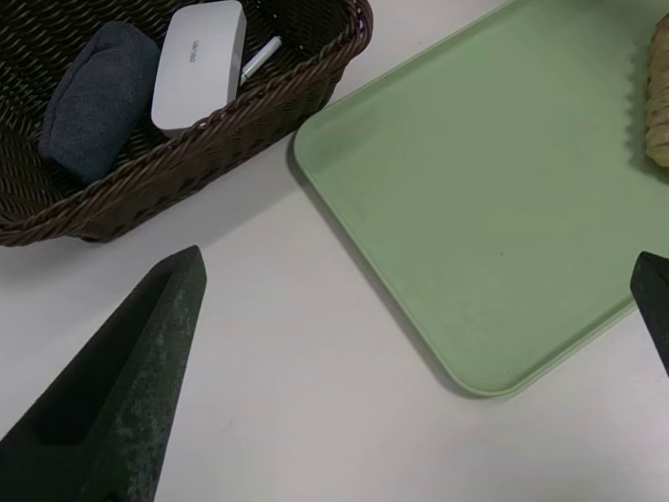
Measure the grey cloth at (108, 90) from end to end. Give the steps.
Physical size ≈ 12.2 cm
Edge pixels: (58, 163), (146, 36)
Size in pixels = √((146 − 58)² + (163 − 36)²) = 155 px
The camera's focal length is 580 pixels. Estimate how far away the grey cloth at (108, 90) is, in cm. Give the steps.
Depth = focal length × physical size / size in pixels = 580 × 12.2 / 155 = 45.7 cm
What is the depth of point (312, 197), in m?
0.46
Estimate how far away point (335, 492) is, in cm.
38.5
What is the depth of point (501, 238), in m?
0.44
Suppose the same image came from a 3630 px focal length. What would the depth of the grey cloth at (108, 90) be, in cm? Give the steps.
Depth = focal length × physical size / size in pixels = 3630 × 12.2 / 155 = 285.7 cm
